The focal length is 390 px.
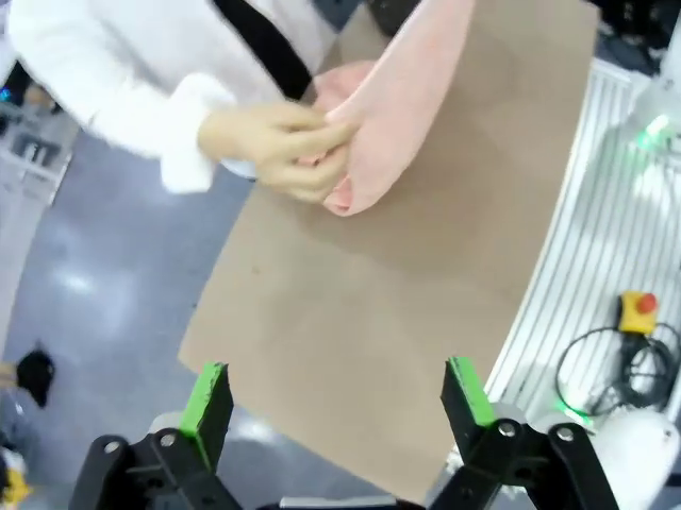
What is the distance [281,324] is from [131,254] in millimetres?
1755

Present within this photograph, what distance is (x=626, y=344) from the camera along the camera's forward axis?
2.055 feet

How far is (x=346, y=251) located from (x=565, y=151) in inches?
18.60

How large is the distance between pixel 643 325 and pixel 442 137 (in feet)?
1.82

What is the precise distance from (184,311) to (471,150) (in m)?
1.64

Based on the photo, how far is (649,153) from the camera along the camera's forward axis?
68.6cm

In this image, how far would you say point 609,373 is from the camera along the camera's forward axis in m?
0.64

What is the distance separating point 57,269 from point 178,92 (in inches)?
105.69

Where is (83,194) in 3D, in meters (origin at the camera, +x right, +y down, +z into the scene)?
(-1.883, -0.489, 2.384)

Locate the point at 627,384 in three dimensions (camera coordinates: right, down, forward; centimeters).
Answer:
(57.7, 24.6, 59.4)

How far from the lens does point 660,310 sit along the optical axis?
626 millimetres

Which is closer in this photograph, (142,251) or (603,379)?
(603,379)

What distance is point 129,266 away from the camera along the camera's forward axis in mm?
2061

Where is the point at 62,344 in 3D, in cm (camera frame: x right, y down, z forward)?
(-194.0, 58.5, 217.4)

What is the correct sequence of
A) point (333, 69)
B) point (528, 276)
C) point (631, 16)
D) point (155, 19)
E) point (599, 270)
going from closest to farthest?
point (155, 19), point (528, 276), point (599, 270), point (333, 69), point (631, 16)

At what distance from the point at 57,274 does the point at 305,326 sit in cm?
257.2

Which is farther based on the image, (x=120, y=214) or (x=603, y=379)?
(x=120, y=214)

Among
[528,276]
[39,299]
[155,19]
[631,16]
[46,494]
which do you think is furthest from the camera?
[39,299]

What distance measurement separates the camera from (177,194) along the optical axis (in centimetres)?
204.3

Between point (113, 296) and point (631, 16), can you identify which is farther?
point (113, 296)

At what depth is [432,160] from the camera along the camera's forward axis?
71.3 cm

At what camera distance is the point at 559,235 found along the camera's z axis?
73.4 centimetres

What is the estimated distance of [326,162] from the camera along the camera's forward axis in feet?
1.18
